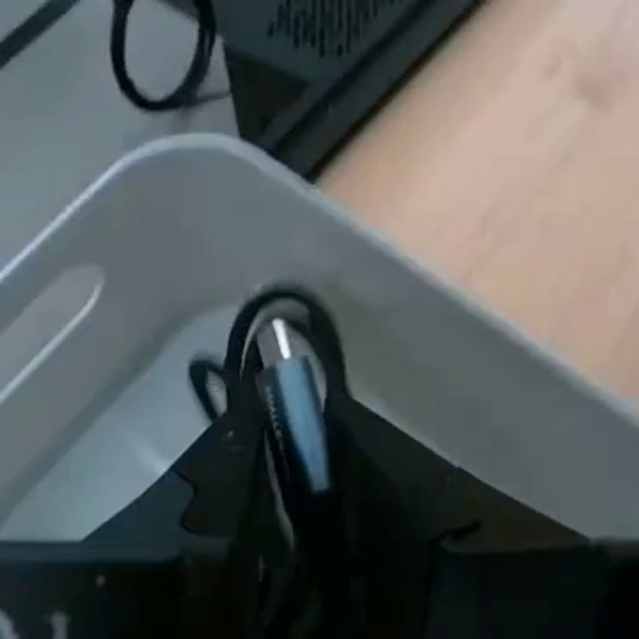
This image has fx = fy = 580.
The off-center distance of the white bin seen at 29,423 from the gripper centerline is 6.6 cm to the left.
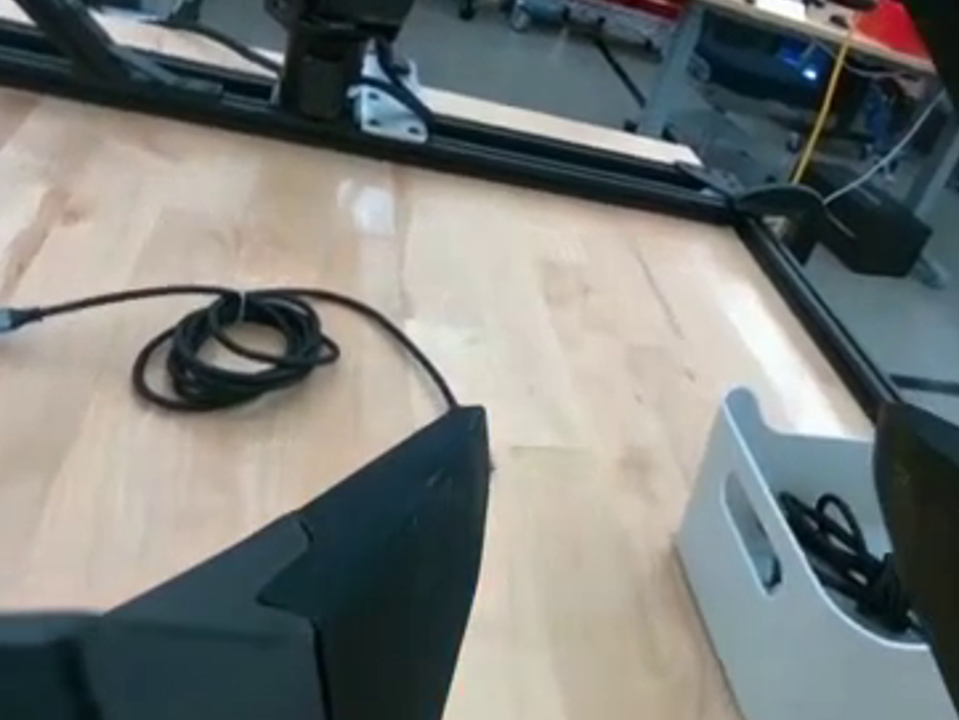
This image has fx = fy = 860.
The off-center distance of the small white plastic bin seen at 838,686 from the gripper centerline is 7.3 cm to the right.
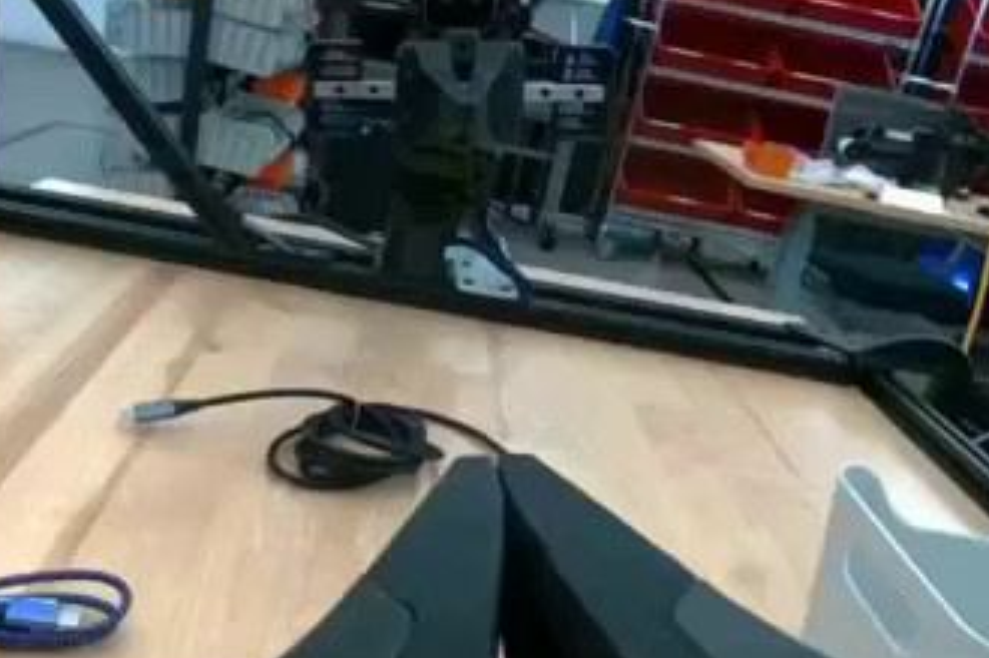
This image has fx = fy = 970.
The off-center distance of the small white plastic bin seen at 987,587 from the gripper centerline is 24.2 cm to the right.
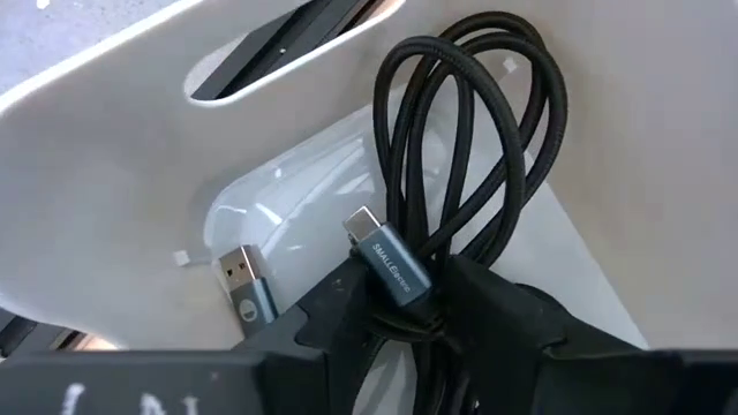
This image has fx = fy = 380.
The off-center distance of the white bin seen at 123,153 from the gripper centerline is 6.4 cm to the left.
